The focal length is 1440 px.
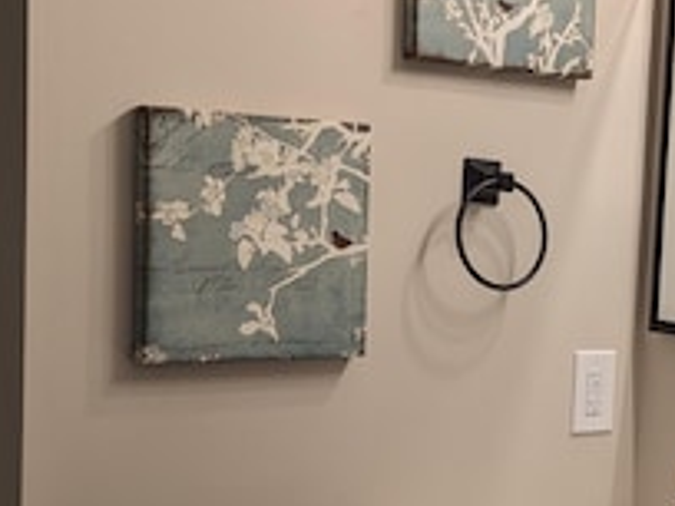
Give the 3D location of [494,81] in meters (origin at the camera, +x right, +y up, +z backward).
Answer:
(0.24, 0.26, -2.18)

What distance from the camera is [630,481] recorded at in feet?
7.81

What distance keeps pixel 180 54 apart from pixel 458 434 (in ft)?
2.30

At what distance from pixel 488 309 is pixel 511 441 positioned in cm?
22

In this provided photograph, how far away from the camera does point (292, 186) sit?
6.51 feet

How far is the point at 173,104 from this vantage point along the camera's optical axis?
1931mm

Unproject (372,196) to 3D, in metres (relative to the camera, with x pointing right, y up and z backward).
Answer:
(0.05, 0.08, -2.08)

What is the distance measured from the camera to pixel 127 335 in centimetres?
192

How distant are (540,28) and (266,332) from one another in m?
0.63

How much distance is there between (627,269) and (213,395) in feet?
2.48

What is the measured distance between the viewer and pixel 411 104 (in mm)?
2109

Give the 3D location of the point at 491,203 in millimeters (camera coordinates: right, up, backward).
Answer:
(234, 76, -2188)

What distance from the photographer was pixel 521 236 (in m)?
2.23

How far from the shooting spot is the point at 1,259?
192 centimetres

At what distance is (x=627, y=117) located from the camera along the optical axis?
2319mm

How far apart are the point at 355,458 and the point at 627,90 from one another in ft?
2.46

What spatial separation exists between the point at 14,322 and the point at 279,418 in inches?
15.0

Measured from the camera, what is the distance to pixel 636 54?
232cm
